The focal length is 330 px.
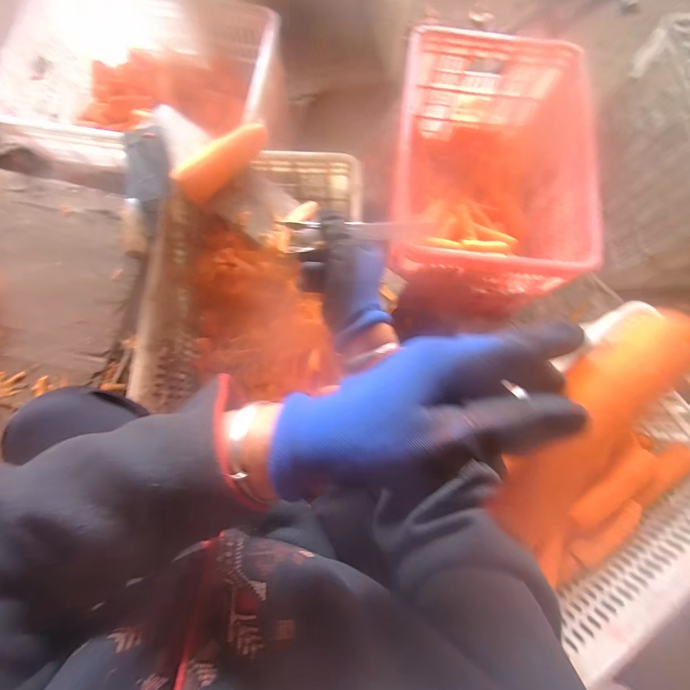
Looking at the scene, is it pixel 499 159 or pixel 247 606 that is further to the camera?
pixel 499 159

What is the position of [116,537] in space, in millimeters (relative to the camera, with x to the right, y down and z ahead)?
(-118, 99, 170)

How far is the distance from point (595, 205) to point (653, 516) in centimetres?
55.8

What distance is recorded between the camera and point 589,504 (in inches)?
22.67

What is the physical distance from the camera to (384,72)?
978 mm

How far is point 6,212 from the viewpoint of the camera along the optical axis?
58.2 cm

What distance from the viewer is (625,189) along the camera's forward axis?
802 millimetres

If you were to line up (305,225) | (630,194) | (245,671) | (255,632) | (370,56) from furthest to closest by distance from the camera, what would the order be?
(370,56) → (630,194) → (305,225) → (255,632) → (245,671)

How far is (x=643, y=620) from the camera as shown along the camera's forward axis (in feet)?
1.505

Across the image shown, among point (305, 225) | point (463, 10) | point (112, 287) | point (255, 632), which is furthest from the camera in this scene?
point (463, 10)

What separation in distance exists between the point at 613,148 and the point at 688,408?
0.669 meters

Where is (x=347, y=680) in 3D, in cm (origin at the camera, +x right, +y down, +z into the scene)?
(0.1, 17.5, 17.2)

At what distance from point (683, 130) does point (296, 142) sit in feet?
2.875

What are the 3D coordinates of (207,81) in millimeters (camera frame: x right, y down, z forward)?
(-324, -618, 775)

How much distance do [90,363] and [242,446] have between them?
0.504 m

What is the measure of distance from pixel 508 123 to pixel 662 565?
97.1 cm

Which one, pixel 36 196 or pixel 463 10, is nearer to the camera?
pixel 36 196

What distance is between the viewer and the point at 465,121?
865 millimetres

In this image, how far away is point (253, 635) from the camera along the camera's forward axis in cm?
19.5

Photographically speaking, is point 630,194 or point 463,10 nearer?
point 630,194

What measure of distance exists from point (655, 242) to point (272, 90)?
0.927 metres

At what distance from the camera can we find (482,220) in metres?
0.771

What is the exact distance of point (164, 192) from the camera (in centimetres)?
57.7
